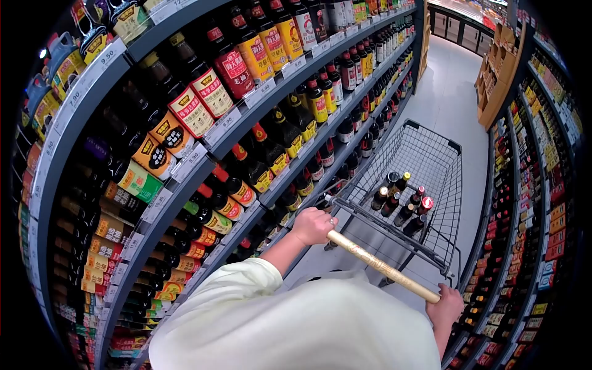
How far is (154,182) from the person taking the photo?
32.7 cm

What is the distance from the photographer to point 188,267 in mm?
529

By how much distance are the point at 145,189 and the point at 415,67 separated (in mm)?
2745

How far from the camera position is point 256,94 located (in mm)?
424

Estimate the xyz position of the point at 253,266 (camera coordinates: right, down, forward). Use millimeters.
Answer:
(-96, 173, 349)

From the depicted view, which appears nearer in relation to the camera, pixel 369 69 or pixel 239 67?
pixel 239 67

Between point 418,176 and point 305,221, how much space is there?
35.11 inches

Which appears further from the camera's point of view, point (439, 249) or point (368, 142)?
point (368, 142)

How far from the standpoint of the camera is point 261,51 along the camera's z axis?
362mm

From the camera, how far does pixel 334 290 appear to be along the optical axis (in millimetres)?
225

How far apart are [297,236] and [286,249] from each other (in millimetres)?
44

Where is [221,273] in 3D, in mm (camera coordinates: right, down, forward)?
(-141, 164, 287)

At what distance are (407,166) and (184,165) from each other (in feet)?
3.738

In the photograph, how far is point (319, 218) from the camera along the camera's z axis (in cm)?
44.5

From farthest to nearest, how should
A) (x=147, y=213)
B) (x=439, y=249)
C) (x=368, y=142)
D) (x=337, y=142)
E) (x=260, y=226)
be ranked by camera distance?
(x=368, y=142) > (x=337, y=142) > (x=260, y=226) > (x=439, y=249) > (x=147, y=213)

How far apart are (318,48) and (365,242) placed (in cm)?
124.1

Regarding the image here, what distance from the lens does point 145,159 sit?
292 mm

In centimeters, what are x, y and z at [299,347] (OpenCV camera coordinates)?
(-0.1, 15.6, 12.6)

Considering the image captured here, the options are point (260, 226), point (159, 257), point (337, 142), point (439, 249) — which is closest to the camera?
point (159, 257)

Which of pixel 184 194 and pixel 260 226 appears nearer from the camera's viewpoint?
pixel 184 194

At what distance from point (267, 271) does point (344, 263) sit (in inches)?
42.24

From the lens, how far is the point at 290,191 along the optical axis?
892 millimetres

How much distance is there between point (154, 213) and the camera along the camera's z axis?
13.28 inches
